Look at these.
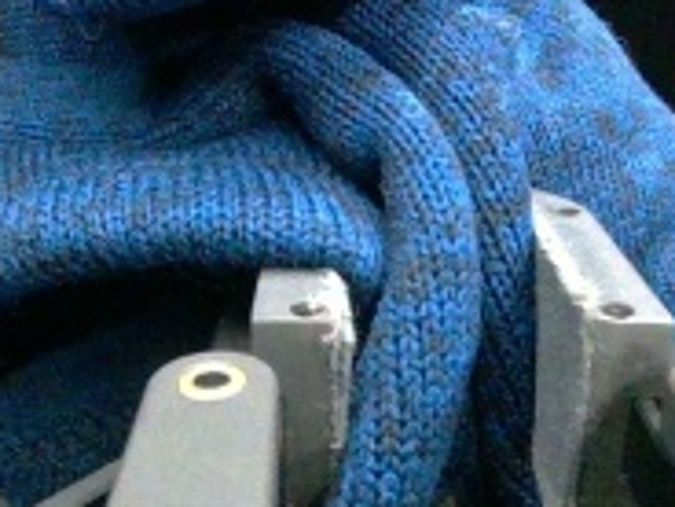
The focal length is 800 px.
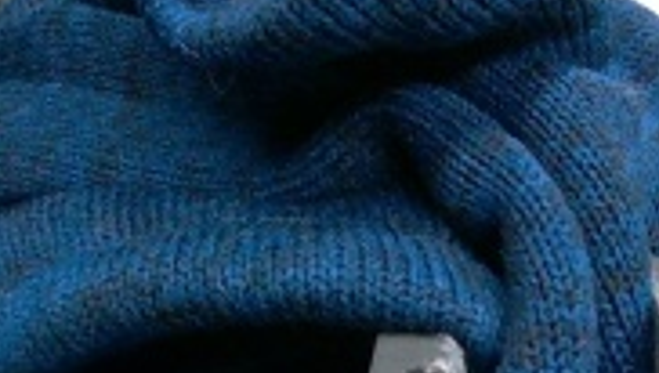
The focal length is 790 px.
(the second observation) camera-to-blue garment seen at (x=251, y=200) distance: 9.9 cm
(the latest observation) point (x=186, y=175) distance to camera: 10.1 cm
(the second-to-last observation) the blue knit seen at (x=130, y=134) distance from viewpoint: 9.7 cm
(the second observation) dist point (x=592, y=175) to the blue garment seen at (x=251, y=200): 4.1 cm
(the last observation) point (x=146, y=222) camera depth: 9.8 cm
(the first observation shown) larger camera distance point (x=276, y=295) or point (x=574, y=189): point (x=574, y=189)
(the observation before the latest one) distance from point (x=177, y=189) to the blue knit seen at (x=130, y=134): 1.5 cm
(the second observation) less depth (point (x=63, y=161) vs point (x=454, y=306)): point (x=454, y=306)
